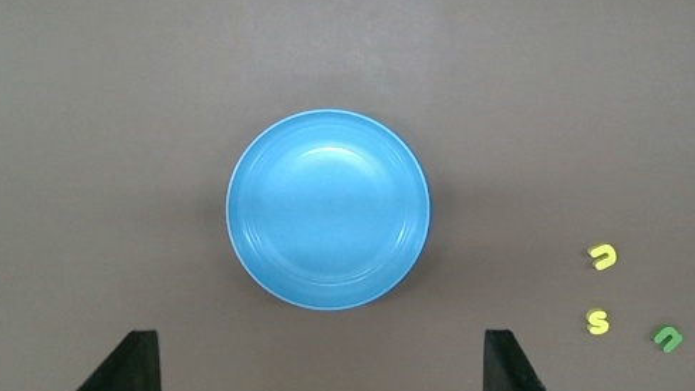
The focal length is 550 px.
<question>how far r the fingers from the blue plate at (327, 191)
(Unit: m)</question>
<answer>0.392 m</answer>
